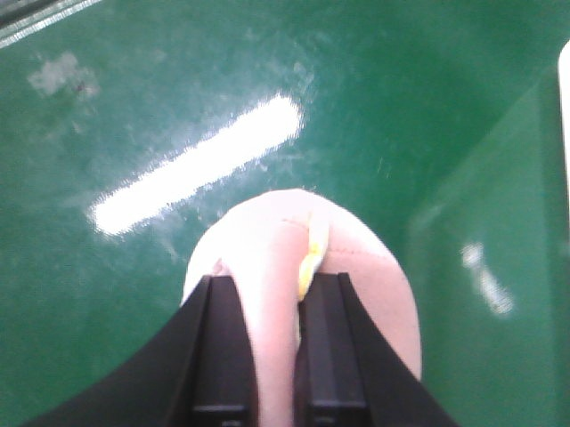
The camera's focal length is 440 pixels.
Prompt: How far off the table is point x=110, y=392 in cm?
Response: 10.1 cm

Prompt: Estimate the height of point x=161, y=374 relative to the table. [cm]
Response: 9.7 cm

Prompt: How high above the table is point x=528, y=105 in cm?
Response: 0.0 cm

